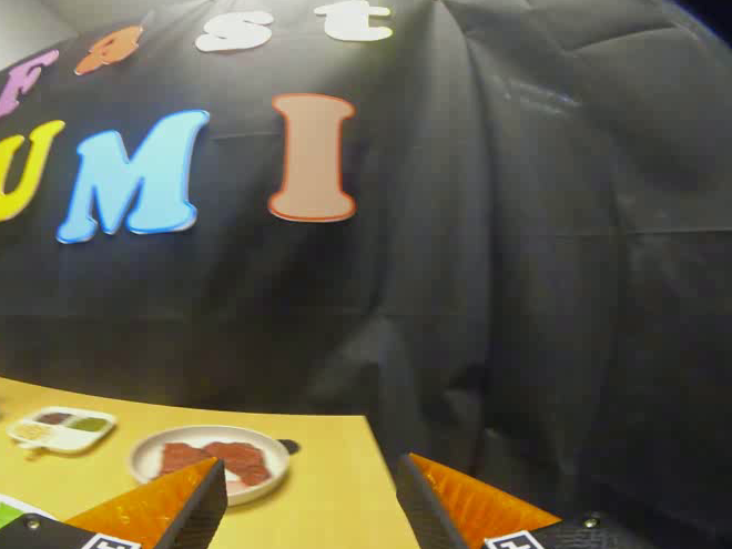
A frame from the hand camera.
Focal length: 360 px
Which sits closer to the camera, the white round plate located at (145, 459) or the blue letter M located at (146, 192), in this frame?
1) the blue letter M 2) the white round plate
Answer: 2)
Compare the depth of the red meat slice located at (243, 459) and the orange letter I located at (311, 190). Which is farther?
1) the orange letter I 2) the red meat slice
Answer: 1)
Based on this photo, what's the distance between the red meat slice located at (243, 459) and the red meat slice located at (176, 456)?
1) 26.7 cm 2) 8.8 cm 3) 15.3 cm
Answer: 2)
